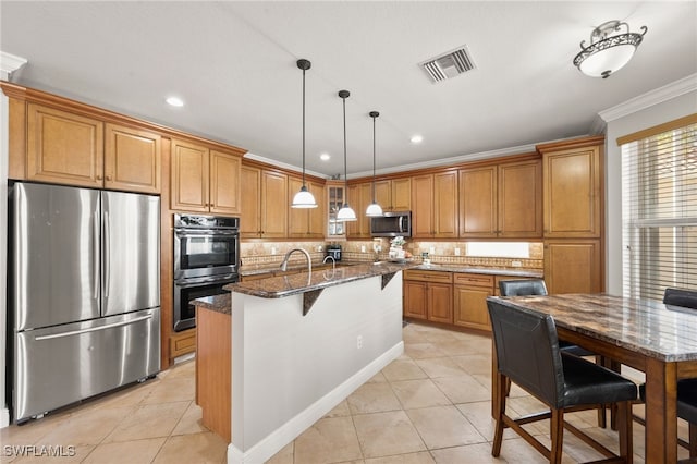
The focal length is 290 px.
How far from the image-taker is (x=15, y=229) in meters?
2.13

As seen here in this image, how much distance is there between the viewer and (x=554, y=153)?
11.8ft

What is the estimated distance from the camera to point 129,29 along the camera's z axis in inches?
70.7

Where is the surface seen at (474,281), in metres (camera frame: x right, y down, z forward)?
(1.80, 0.71, 4.15)

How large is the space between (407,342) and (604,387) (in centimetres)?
251

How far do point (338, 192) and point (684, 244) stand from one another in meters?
4.57

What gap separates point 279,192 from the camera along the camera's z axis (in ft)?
15.6

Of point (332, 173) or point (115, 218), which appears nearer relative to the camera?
point (115, 218)

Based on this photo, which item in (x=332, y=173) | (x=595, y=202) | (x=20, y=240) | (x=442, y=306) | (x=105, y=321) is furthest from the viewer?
(x=332, y=173)

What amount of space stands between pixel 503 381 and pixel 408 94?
7.94 feet

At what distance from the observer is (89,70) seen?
222 cm

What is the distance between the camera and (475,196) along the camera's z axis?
14.5 feet

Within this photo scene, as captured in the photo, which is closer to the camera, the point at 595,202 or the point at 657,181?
the point at 657,181

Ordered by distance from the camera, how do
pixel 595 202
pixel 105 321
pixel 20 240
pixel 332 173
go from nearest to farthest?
1. pixel 20 240
2. pixel 105 321
3. pixel 595 202
4. pixel 332 173

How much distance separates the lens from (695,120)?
2391 mm

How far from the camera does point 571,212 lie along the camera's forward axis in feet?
11.4

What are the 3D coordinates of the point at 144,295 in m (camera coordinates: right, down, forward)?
(-1.97, 0.62, 2.79)

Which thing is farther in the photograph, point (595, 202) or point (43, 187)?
point (595, 202)

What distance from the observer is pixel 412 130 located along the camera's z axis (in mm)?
3562

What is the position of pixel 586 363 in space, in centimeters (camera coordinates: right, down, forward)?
(145, 80, 177)

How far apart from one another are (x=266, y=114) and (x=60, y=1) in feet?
5.45

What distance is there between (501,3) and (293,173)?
3802 mm

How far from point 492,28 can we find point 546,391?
2125 mm
